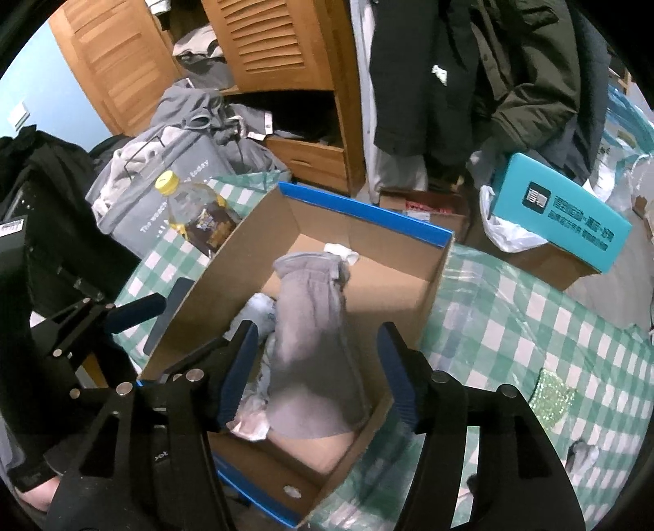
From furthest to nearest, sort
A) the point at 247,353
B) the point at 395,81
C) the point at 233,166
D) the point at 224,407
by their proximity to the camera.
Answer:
1. the point at 233,166
2. the point at 395,81
3. the point at 247,353
4. the point at 224,407

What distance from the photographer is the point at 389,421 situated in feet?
0.749

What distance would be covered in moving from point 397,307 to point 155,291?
1.391 feet

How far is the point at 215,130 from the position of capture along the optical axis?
74.5 cm

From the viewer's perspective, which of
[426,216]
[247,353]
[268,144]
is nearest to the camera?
[247,353]

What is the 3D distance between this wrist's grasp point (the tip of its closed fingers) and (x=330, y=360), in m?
0.132

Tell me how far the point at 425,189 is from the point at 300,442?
29.60 inches

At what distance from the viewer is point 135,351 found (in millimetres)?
344

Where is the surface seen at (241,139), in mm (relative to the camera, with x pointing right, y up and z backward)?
(-285, 473, -846)

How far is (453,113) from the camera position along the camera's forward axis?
36.7 centimetres

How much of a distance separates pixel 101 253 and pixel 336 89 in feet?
2.575

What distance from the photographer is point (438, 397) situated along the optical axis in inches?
2.48

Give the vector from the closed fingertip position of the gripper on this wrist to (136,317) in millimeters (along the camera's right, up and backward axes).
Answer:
(-134, -3, -20)

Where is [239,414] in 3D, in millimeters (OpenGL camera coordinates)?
(-82, -160, -224)

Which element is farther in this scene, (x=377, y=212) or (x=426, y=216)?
(x=426, y=216)

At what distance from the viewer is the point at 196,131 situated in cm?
47.2

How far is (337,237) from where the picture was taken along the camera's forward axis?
0.342 metres

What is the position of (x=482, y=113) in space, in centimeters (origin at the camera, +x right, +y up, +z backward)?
(35.8, 32.5, -38.2)

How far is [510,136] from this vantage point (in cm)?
28.3

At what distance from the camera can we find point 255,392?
0.242 m

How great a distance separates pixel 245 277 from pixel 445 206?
0.599 metres

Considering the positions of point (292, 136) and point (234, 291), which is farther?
point (292, 136)

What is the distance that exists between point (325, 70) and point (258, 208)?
0.467m

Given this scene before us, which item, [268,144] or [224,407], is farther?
[268,144]

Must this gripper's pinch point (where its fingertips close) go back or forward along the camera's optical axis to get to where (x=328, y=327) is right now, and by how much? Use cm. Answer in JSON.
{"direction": "forward", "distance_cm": 13.2}

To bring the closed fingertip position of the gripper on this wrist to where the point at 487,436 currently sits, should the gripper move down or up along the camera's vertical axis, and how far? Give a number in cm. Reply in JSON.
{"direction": "down", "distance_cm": 1.7}

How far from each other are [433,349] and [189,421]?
273 millimetres
